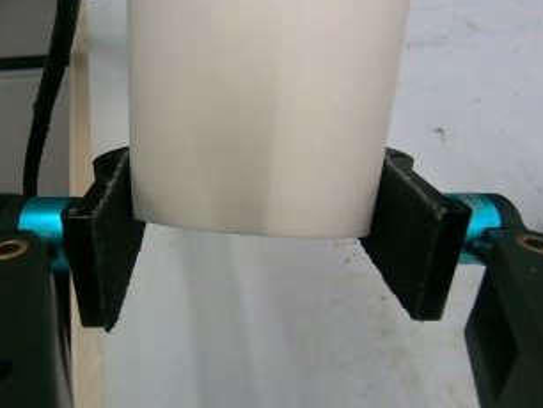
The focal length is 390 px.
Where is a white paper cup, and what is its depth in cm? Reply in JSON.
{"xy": [263, 57], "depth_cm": 5.9}
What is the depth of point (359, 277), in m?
0.219
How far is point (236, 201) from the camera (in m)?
0.063
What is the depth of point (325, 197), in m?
0.064
